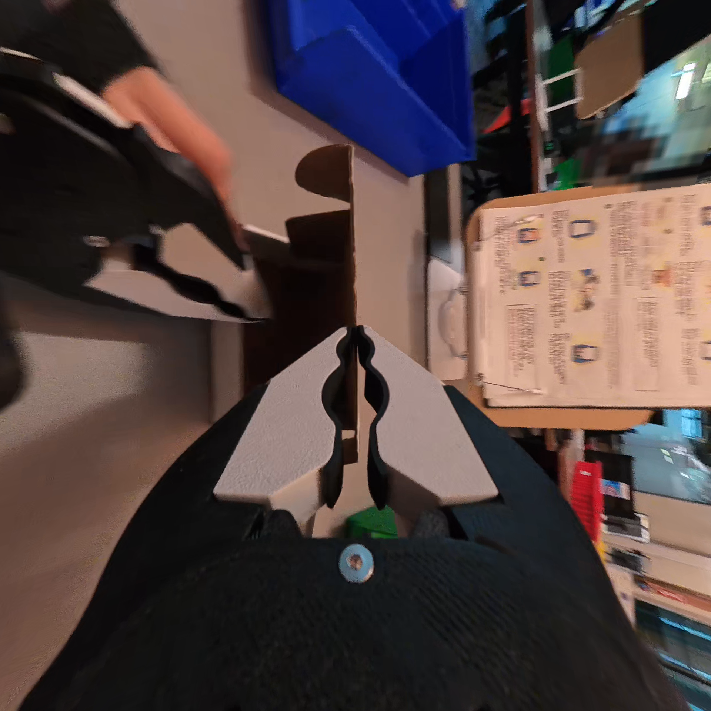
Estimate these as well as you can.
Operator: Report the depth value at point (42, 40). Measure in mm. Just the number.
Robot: 94
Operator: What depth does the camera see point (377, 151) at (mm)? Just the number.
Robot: 422
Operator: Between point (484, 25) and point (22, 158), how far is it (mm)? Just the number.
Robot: 4907
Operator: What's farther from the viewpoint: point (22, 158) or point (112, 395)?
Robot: point (112, 395)
